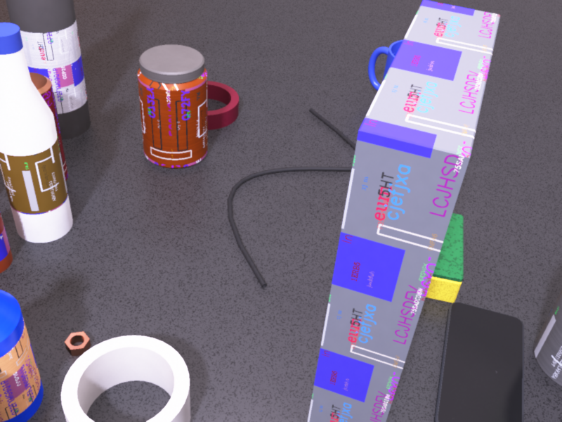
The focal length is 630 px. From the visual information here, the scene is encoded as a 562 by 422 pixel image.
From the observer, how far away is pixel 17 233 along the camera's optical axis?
696mm

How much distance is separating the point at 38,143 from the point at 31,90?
0.167 ft

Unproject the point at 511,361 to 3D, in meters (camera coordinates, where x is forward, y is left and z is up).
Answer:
(0.598, -0.219, -0.143)

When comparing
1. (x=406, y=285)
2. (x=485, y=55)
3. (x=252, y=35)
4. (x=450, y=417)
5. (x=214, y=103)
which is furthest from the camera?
(x=252, y=35)

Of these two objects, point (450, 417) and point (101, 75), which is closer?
point (450, 417)

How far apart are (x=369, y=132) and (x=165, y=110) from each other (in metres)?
0.465

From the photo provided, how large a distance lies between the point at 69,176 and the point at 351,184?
526 millimetres

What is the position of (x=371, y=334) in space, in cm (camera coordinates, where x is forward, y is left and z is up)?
(41.5, -6.0, -8.1)

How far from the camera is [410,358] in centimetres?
60.3

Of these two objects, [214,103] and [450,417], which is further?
[214,103]

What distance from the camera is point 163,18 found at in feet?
3.804

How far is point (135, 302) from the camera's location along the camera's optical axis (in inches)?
24.89

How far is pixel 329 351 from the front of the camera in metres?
0.440

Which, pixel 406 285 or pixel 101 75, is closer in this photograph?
pixel 406 285

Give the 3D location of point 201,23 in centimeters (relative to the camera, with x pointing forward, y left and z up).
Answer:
(115.5, 14.5, 34.3)

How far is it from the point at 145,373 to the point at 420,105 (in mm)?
348

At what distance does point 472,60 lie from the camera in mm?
399

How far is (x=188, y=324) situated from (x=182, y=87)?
28.1cm

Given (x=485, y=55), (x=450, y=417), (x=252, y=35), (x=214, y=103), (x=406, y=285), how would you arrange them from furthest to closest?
1. (x=252, y=35)
2. (x=214, y=103)
3. (x=450, y=417)
4. (x=485, y=55)
5. (x=406, y=285)

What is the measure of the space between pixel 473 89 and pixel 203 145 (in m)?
0.487

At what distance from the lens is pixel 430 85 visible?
369 mm

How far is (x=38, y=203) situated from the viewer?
0.654 meters

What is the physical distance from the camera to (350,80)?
102.6 cm
